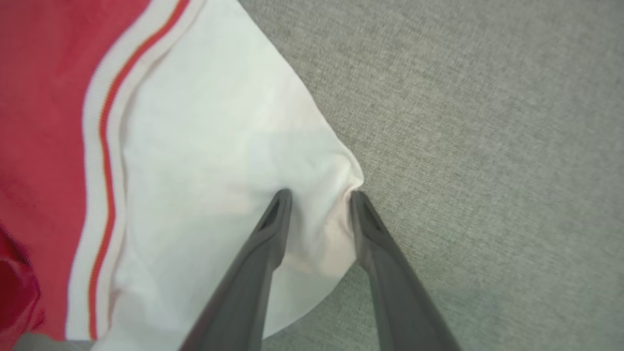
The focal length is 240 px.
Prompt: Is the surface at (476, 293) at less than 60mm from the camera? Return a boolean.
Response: False

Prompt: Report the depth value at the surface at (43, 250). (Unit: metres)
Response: 0.093m

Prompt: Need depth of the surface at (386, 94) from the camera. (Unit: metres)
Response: 0.095m

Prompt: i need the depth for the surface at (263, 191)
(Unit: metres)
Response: 0.101m

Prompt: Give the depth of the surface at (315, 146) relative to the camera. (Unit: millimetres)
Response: 98mm

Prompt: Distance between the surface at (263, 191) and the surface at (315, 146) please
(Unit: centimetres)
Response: 2.9cm

